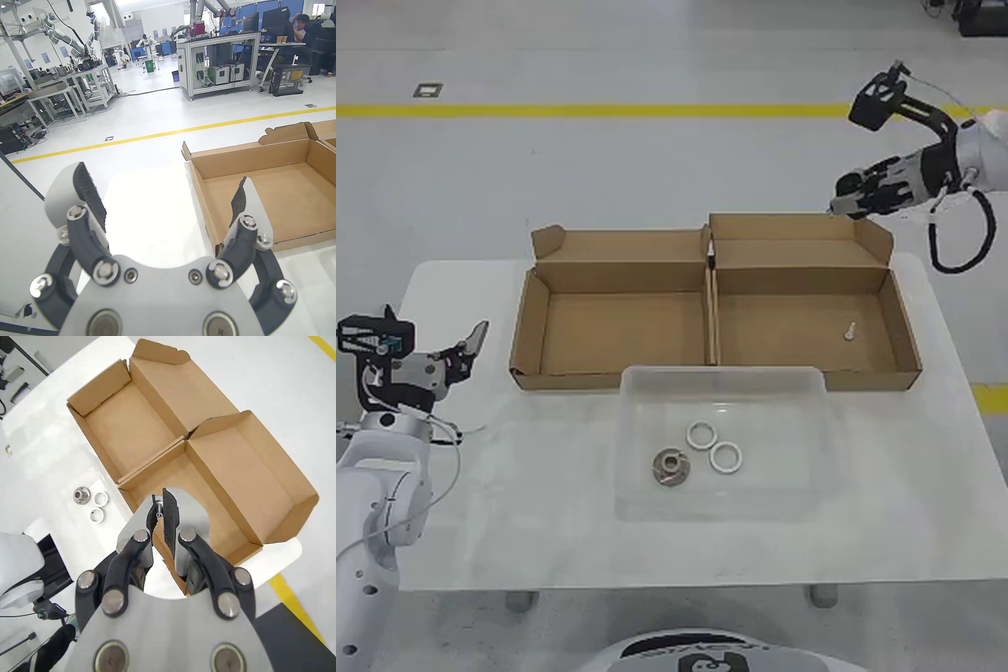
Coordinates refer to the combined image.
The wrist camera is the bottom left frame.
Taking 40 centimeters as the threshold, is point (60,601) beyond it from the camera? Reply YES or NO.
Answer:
YES
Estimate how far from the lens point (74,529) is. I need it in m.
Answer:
0.482 meters
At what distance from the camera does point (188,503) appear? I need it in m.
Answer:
0.103 meters
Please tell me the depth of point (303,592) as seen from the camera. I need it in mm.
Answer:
969 millimeters
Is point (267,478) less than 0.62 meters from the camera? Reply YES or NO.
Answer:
YES
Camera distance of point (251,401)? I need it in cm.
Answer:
109.2 centimeters
